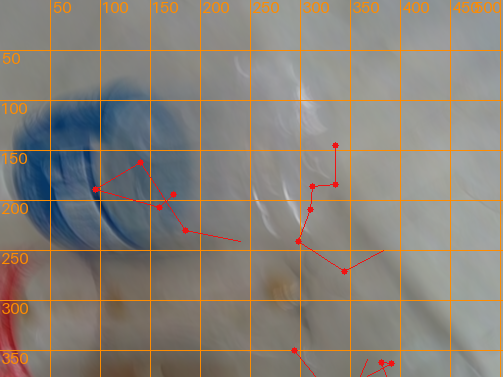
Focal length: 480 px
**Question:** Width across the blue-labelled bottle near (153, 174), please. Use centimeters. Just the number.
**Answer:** 5.9

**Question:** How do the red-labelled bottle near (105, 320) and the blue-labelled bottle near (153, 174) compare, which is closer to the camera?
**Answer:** blue-labelled bottle

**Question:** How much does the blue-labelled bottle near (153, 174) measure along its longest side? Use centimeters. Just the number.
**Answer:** 13.2

